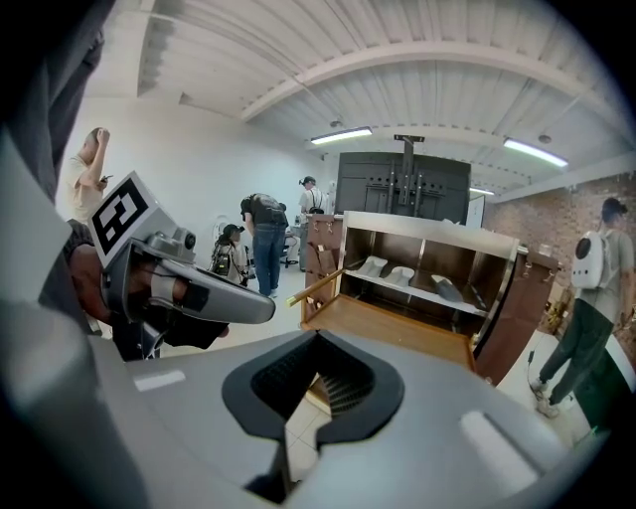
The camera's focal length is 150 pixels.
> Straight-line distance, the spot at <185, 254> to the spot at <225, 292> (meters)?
~0.081 m
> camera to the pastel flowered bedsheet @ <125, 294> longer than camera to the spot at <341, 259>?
not found
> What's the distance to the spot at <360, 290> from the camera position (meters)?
~1.176 m
